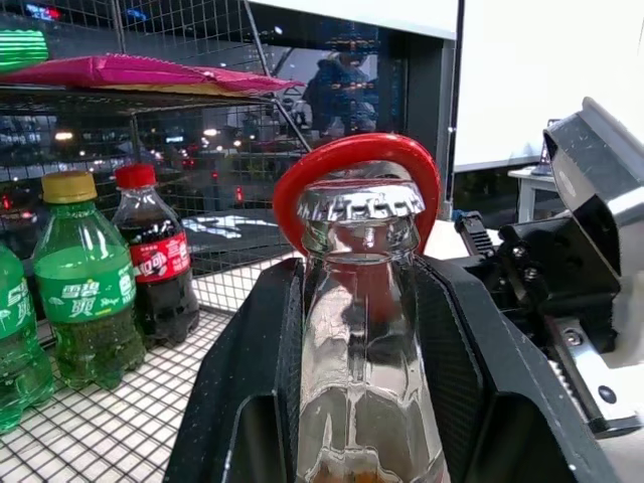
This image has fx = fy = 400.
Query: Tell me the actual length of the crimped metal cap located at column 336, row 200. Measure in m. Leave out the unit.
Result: 0.026
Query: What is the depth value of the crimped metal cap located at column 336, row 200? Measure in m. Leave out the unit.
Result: 0.082
